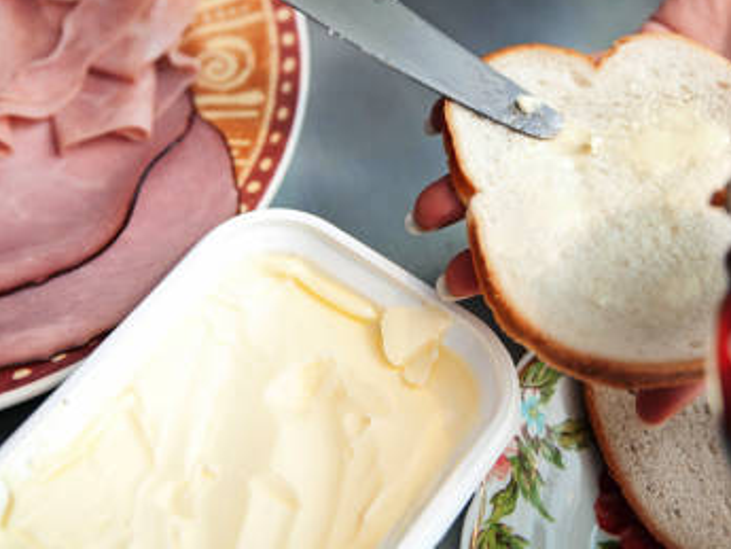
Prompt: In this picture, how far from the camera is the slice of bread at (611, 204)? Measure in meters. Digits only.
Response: 0.362

